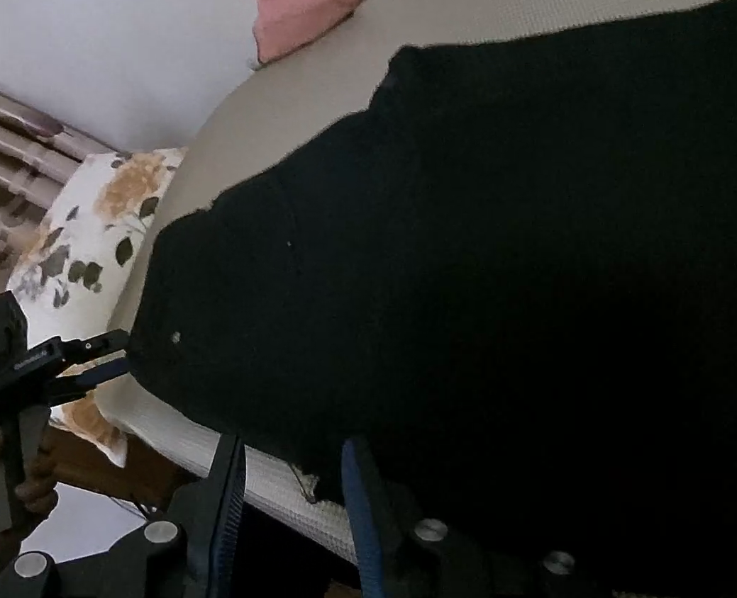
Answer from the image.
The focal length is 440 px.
**Which is the more distant of the spot at pixel <196, 195> and the floral pillow seen at <92, 231>?**
The floral pillow seen at <92, 231>, by depth.

**Please tell me the depth of the spot at pixel <150, 49> as seen from the camera. Roughly is fine.**
Roughly 62 cm.

**What's the additional depth of the spot at pixel <130, 229> compared with the spot at pixel <245, 4>? Roughly is fine.**
By about 10 cm.

**From where this photo was taken, how far away is the spot at pixel <47, 272>? Roughly is fine.**
It's 64 cm away.

**What's the distance to the spot at pixel <623, 90> from the camera position? Roughly is fine.**
Around 12 cm.

**Could you estimate how far the spot at pixel <298, 119> is from the camera? Roughly is fine.**
The camera is 35 cm from the spot at pixel <298, 119>.

**From the spot at pixel <130, 229>, how far is the spot at pixel <47, 272>? Roughly is fine.**
roughly 21 cm

**How far do you reckon the spot at pixel <623, 90> is from the floral pillow seen at <92, 231>? Roughly is fine.**
Roughly 77 cm.

